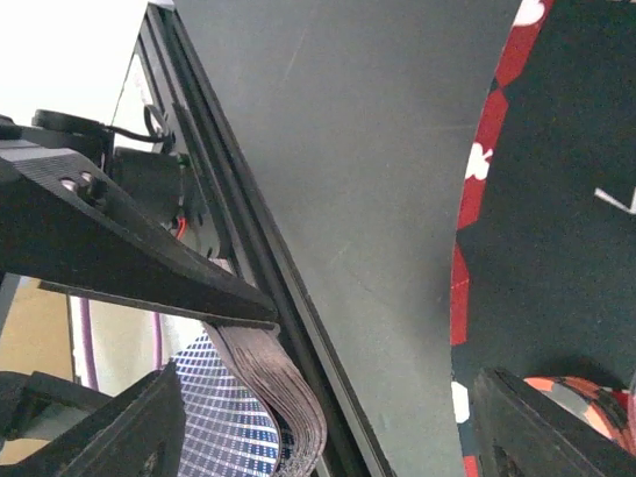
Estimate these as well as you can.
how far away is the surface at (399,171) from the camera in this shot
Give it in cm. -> It's roughly 22 cm from the lens.
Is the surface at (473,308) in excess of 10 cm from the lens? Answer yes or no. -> yes
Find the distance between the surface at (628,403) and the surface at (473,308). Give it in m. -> ~0.06 m
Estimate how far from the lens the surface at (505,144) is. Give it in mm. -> 174 mm from the camera.
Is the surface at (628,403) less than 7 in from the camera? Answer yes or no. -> yes
